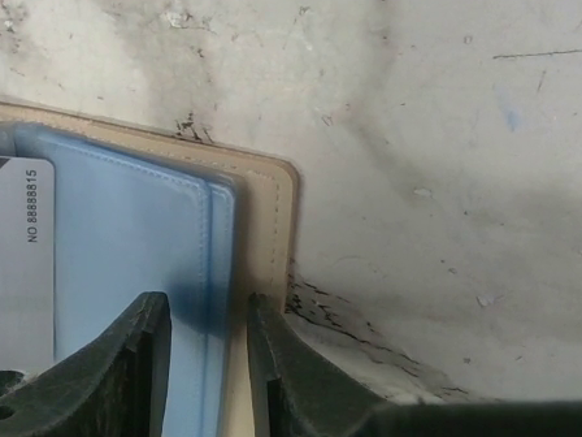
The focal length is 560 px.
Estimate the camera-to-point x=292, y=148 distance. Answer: 12.9 cm
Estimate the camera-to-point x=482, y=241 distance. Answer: 12.2 cm
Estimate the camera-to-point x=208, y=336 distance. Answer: 15.2 cm
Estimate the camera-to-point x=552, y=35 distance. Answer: 10.2 cm
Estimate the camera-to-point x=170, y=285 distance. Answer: 14.9 cm
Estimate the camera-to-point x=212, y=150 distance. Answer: 13.6 cm
